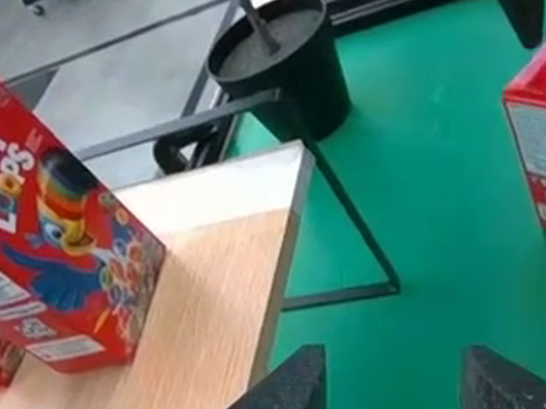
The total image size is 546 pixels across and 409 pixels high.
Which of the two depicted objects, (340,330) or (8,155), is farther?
(340,330)

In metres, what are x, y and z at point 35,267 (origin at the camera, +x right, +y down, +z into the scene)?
(-0.095, 0.026, 0.261)

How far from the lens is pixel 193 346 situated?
11.09 inches

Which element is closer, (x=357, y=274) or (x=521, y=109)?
(x=521, y=109)

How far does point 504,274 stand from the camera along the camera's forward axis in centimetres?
39.6

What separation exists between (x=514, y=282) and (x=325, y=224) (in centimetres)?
17.3

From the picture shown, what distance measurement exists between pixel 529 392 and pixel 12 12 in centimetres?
524.3

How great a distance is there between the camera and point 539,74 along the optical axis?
326 mm

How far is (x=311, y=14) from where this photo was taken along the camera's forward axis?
1.895 ft

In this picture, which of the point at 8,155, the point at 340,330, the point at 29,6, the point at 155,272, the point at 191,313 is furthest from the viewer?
the point at 29,6

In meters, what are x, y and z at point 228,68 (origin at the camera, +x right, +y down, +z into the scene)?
(-0.038, -0.121, 0.585)

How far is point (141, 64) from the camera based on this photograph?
3.12 meters

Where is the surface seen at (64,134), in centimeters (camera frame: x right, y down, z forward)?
(-95.0, -31.5, 303.0)

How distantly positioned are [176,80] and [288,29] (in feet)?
7.62

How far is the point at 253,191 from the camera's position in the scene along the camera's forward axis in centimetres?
33.7

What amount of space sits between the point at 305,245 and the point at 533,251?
184mm

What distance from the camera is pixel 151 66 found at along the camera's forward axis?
3.06 meters

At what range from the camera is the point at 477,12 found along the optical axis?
60.9 cm

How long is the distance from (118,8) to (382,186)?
11.732ft

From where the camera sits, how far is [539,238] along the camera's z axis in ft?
1.31

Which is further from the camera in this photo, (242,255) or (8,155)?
(242,255)

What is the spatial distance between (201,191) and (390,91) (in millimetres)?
296

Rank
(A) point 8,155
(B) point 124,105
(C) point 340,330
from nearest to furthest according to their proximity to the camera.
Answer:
(A) point 8,155 < (C) point 340,330 < (B) point 124,105
